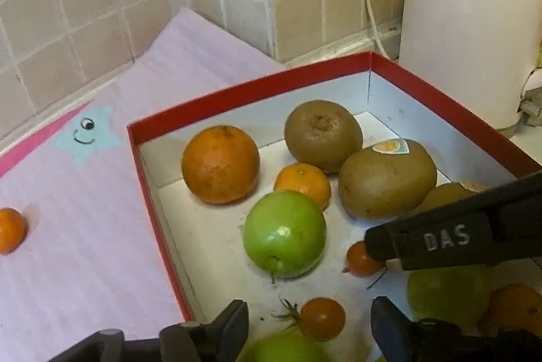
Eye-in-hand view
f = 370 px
Looking through the camera, the kiwi at column 321, row 132 is about 24.4 centimetres away.
Depth-wise, of the round green apple at column 285, row 225 and the red-rimmed white box at column 200, row 243, the nearer is the round green apple.
A grasp on the round green apple at column 285, row 225 requires a jaw opening of about 4.7 centimetres.
The real-world distance between the red-rimmed white box at column 200, row 243 and the kiwi at column 321, row 132 is approximately 11.2 centimetres.
